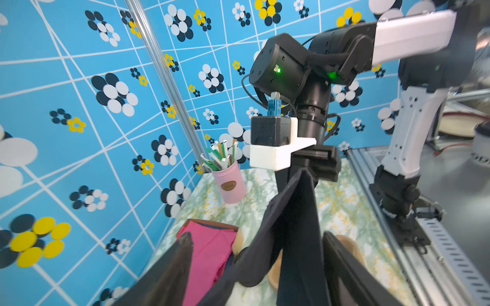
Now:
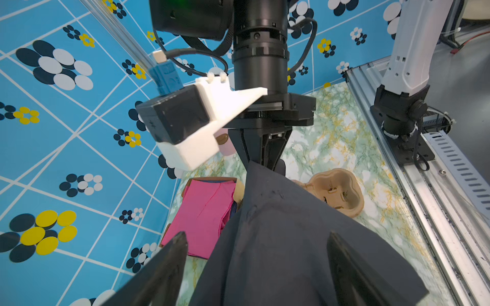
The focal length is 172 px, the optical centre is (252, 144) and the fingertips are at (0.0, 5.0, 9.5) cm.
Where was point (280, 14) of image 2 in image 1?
[325, 102]
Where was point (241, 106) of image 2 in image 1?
[301, 146]
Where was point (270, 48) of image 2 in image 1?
[319, 119]
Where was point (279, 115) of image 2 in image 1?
[317, 163]
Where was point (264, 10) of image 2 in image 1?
[315, 96]
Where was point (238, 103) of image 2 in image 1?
[299, 143]
